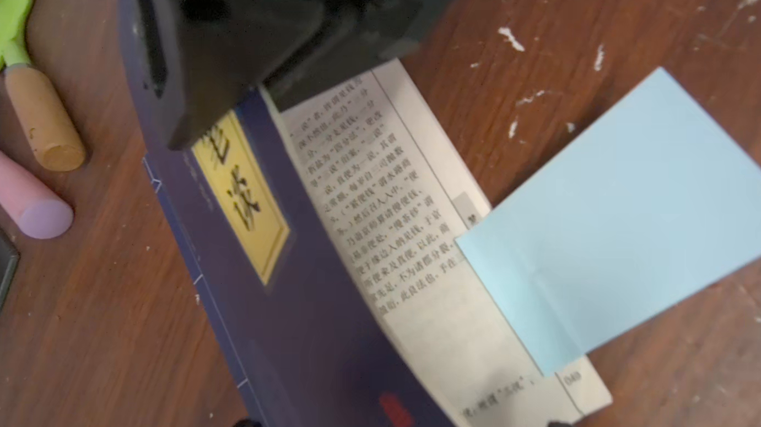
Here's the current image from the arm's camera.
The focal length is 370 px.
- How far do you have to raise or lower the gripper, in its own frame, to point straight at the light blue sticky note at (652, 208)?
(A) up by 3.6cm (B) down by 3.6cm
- (A) up by 3.6cm
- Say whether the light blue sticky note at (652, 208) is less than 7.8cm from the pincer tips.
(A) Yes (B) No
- (B) No
